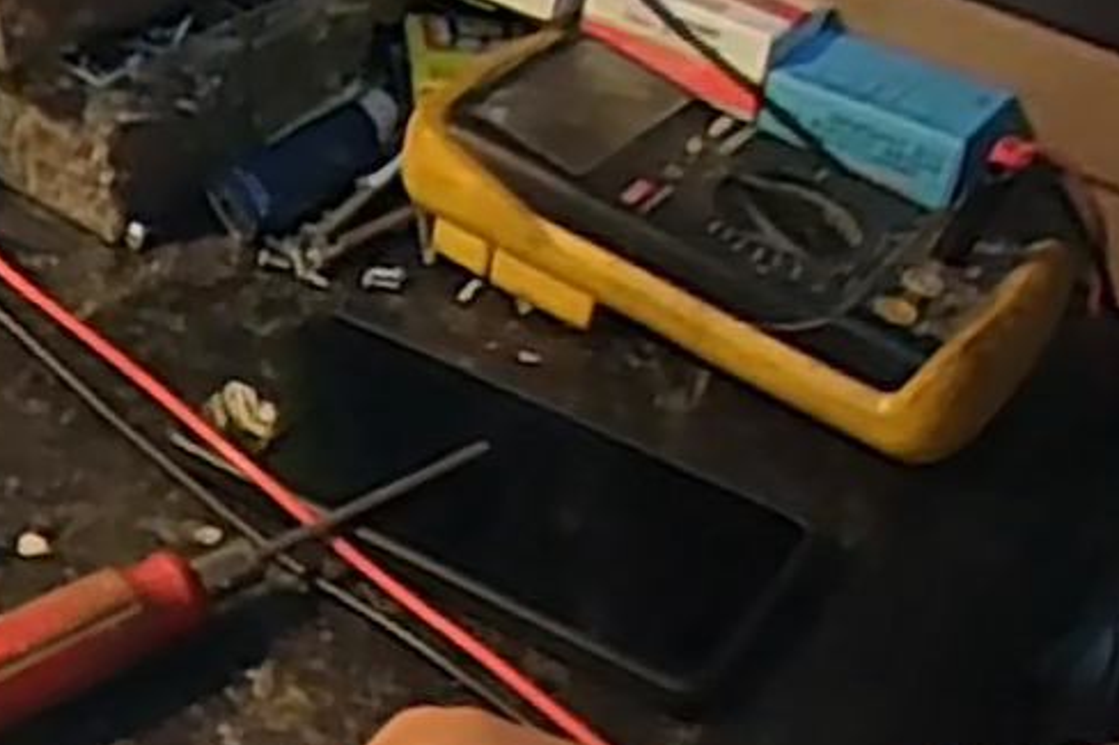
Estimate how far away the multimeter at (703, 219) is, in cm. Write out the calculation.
Endpoints: (407, 122), (1047, 351)
True span ≈ 20.4 cm
Apparent span = sqrt((1047 - 407)^2 + (351 - 122)^2) = 680 px
Focal length ≈ 1710 px
Depth = focal length * true span / apparent span = 1710 * 20.4 / 680 = 51.3 cm
